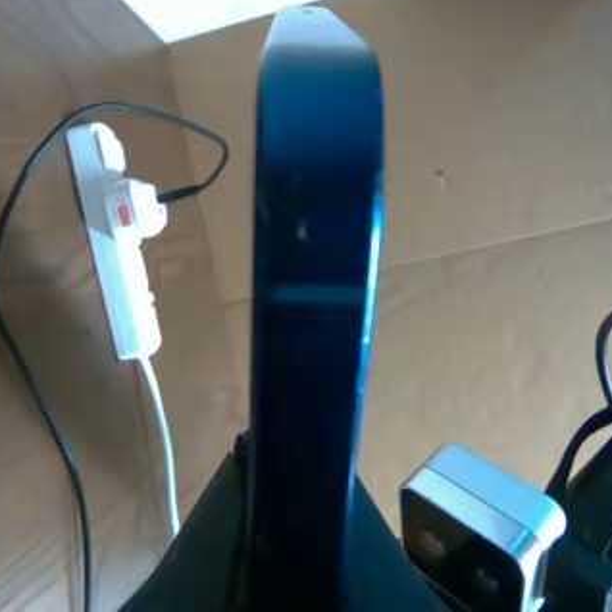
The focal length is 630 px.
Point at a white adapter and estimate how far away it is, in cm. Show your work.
Pixel: (122, 208)
Edge pixels: (102, 125), (157, 347)
Size in the image = sqrt((157 - 102)^2 + (347 - 125)^2) = 229 px
Real size ≈ 20.2 cm
Distance from the camera = focal length * real size / size in the image = 630 * 20.2 / 229 = 55.6 cm
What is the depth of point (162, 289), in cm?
70.9
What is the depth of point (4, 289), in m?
0.394
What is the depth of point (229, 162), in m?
0.965
